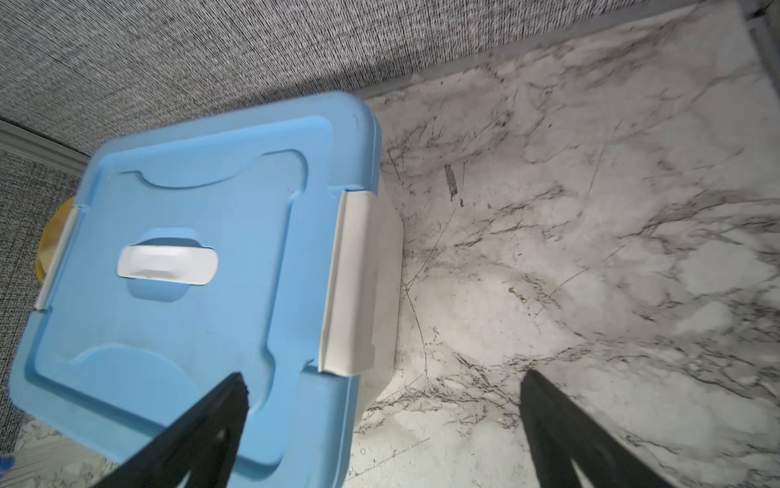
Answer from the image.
How far apart are the jaw tips and the blue lid (centimetres)? Digits only.
Answer:
17.4
